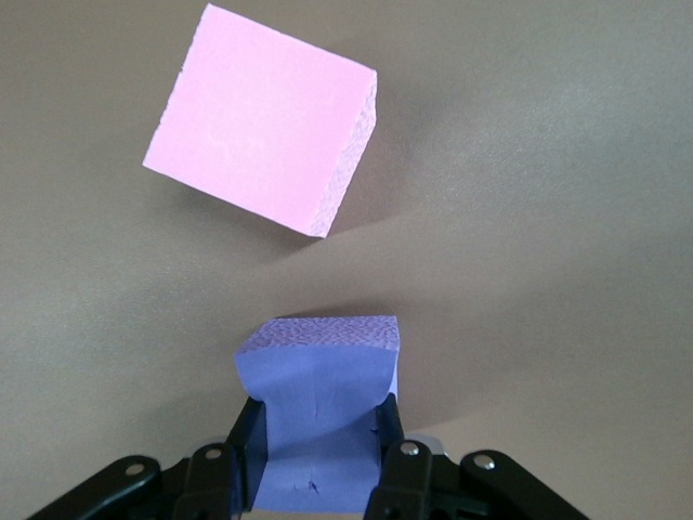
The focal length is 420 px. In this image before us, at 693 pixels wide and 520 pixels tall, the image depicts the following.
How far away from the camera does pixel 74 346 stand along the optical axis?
0.684 feet

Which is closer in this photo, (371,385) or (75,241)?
(371,385)

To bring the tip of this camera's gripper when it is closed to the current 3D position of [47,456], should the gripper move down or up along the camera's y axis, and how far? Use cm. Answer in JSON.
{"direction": "down", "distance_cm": 4.0}

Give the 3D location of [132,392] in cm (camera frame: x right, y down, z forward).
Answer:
(-10.9, 6.6, 20.8)

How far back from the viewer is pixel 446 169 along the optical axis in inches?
7.76

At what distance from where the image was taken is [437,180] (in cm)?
19.8

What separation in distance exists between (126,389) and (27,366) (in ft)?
0.171

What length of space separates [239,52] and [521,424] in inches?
7.91

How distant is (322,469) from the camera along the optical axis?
0.146 meters

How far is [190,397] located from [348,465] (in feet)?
0.329

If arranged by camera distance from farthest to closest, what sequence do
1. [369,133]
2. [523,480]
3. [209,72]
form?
[369,133] > [209,72] > [523,480]

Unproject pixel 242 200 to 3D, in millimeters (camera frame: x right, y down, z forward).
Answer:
(-36, -21, 142)

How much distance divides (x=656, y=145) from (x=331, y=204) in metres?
0.154

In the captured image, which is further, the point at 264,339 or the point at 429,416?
the point at 429,416

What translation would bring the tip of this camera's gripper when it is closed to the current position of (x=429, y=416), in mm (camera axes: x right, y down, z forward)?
(50, 16, 40)

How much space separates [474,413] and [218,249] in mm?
148

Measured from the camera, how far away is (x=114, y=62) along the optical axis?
200mm

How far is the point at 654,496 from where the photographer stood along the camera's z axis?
0.201 meters

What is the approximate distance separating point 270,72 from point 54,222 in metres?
0.144

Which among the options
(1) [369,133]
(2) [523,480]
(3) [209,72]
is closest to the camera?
(2) [523,480]

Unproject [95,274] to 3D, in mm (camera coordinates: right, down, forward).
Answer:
(-125, 6, 206)

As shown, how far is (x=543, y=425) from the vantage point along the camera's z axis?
0.661 feet

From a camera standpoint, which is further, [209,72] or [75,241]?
[75,241]

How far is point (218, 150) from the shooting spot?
141mm

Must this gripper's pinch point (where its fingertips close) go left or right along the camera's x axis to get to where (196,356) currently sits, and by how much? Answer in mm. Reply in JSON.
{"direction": "left", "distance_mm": 64}

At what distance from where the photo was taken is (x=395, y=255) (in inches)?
7.88

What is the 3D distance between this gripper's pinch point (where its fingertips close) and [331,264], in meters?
0.069
